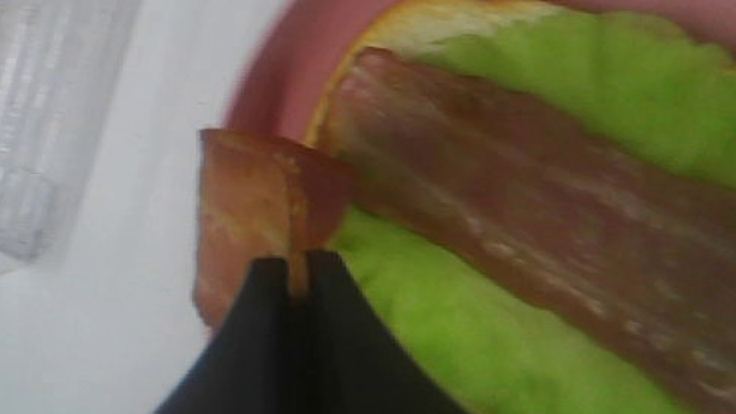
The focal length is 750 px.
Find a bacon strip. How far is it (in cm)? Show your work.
Location: (643, 254)
Edge pixels: (524, 299), (617, 147)
Apparent size = √((617 − 524)² + (299 − 147)²) = 178 px
Real size ≈ 4.1 cm
Distance = focal length × real size / apparent size = 750 × 4.1 / 178 = 17.3 cm
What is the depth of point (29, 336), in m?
0.301
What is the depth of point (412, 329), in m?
0.188
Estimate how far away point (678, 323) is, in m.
0.163
